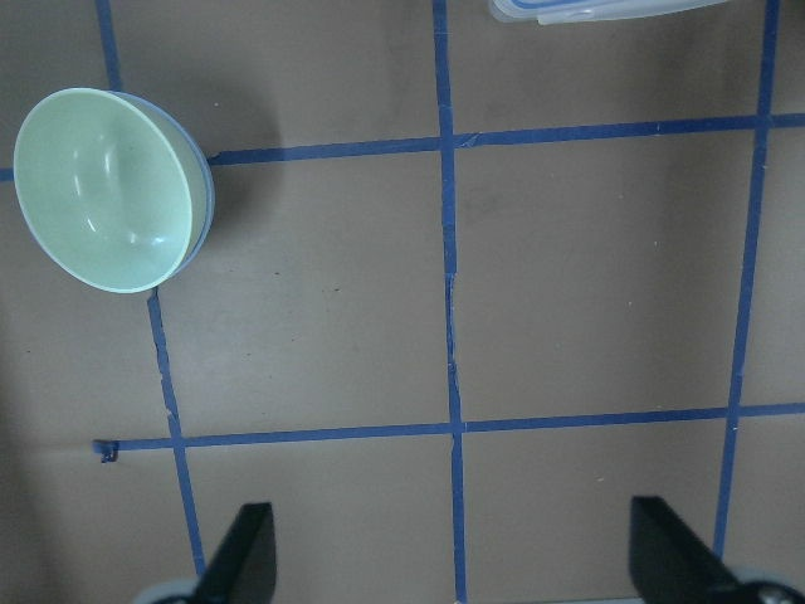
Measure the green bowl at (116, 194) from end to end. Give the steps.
Actual span ~ 13.8 cm
Edge pixels: (33, 109), (186, 263)
Span in pixels = sqrt((186 - 33)**2 + (263 - 109)**2) = 217 px
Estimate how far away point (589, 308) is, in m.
0.477
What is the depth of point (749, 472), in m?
0.517
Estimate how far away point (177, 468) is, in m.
0.523
